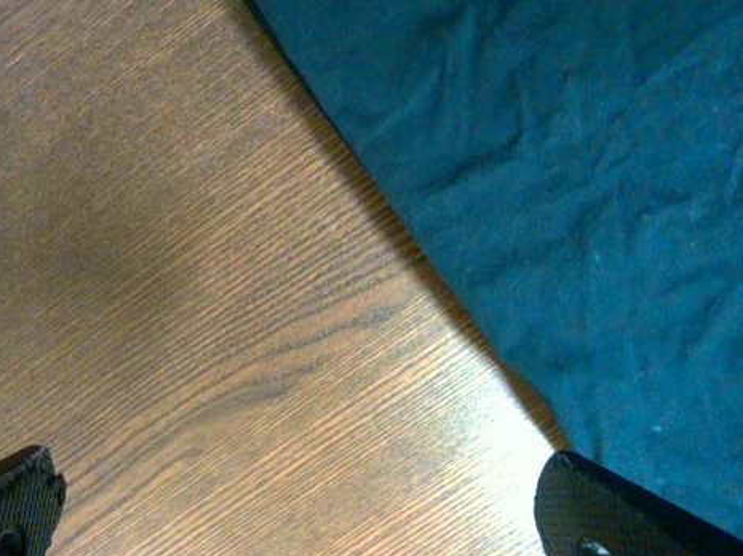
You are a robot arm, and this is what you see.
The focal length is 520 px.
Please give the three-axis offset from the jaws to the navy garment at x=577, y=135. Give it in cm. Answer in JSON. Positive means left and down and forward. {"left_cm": -10.0, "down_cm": -4.4, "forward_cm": 12.0}
